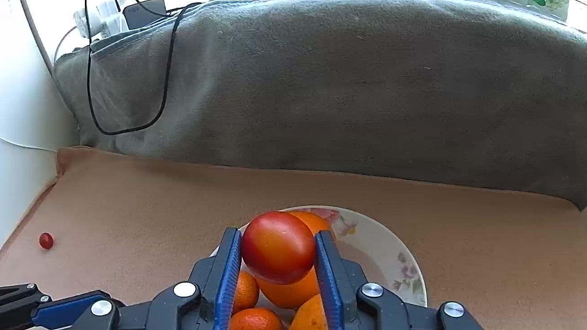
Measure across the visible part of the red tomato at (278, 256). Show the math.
Actual size ≈ 3.1 cm
Opposite edges: (278, 211), (278, 283)
Apparent size = 283 - 211 = 72 px
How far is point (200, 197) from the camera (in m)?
0.324
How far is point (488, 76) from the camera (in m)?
0.158
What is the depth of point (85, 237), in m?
0.315
